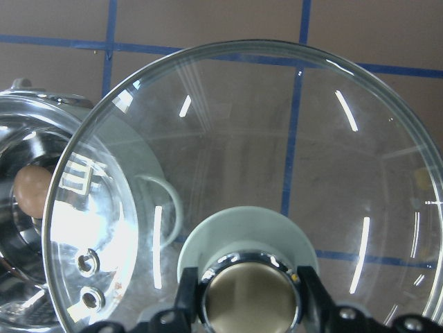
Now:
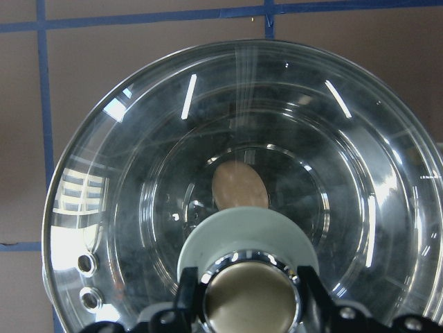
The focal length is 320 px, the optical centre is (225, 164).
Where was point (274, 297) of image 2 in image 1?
moved
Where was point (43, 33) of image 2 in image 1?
out of view
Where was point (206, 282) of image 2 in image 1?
moved
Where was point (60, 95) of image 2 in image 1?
out of view
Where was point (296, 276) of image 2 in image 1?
moved
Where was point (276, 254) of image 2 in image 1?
moved
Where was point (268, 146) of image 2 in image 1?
hidden
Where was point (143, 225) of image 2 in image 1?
out of view
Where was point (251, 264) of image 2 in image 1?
moved
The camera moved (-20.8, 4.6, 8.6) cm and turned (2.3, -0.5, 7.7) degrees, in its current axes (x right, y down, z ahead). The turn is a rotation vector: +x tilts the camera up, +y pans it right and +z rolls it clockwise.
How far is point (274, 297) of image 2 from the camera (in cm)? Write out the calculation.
Same point in image 1: it moved, so can't triangulate
Depth ≈ 13.4 cm
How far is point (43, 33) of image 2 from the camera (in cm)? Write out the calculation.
Same point in image 1: out of view, so can't triangulate
Depth ≈ 34.1 cm
